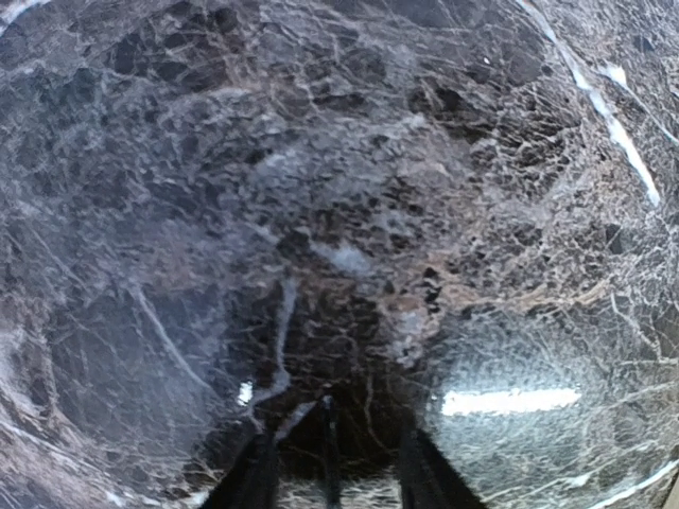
<question>What is the distance between the camera and the point at x=154, y=340?</question>
<answer>9.3 cm</answer>
<question>Tell me how far into the scene the point at x=57, y=364 sits, measured from the camera.</question>
<answer>9.7 cm</answer>
<question>Depth estimate for the point at x=492, y=72, please.</question>
<answer>7.9 cm</answer>
<question>How far does the point at x=44, y=152 lie from the point of view of this shot?</question>
<answer>8.7 cm</answer>
<question>Estimate the camera's range to the point at x=566, y=320.</question>
<answer>8.7 cm</answer>
<question>How far into the scene is the point at x=407, y=480, counting from the camera?</question>
<answer>8.9 cm</answer>
<question>What is the depth value of the point at x=330, y=466?</question>
<answer>9.6 cm</answer>
